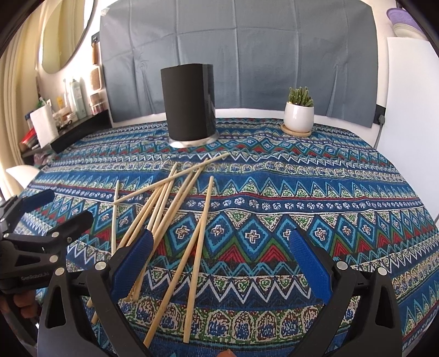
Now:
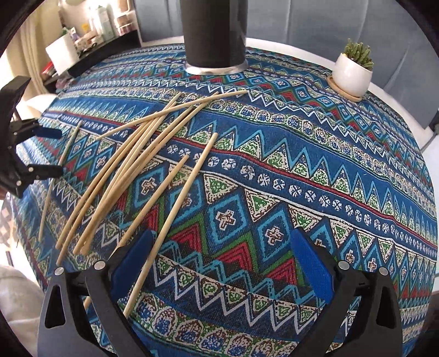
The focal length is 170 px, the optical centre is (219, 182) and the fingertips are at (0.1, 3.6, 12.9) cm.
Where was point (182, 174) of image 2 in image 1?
[207, 217]
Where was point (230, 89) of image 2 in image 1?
[216, 154]
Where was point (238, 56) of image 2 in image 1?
[211, 127]
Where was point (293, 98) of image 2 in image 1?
[262, 150]
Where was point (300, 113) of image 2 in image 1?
[272, 158]
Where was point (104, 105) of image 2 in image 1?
[105, 178]
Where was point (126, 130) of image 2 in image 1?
[140, 194]
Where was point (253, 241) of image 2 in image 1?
[277, 242]
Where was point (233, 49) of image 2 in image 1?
[207, 121]
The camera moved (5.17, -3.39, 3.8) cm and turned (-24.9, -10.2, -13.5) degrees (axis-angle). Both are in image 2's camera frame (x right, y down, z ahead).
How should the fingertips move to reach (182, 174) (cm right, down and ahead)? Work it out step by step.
Match in image 1: (207, 217)
Lens distortion: small
With the camera's turn undone = (207, 217) rotated by (24.9, 10.2, 13.5) degrees = (239, 142)
Parallax in x = 239 − 182 = 57 px
Pixels from centre = 239 − 219 = 20 px
Depth = (focal length × move right − pixels from centre × move ahead) / parallax = (170 × 5.17 − 20 × 3.8) / 57 = (878.9 − 76) / 57 = 802.9 / 57 = 14.1 cm
Right of the camera = (x − centre x) × depth / focal length = (182 − 219) × 14.1 / 170 = -3.1 cm
Down from the camera = (y − centre y) × depth / focal length = (174 − 182) × 14.1 / 170 = -0.7 cm
Offset = (right, down, depth) − fingertips = (-3.1, -0.7, 14.1) − (0.1, 3.6, 12.9) = (-3.2, -4.3, 1.2) cm
Would the fingertips close on that exact spot? no
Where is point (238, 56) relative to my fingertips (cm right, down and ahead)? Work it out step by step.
Match in image 1: (211, 127)
Lens distortion: too large to triangulate
Depth ≈ 21.9 cm
Right of the camera ≈ 3.1 cm
Down from the camera ≈ -20.6 cm
Offset = (right, down, depth) − fingertips = (3.1, -20.6, 21.9) − (0.1, 3.6, 12.9) = (3.0, -24.2, 9.0) cm
Would the fingertips close on that exact spot? no
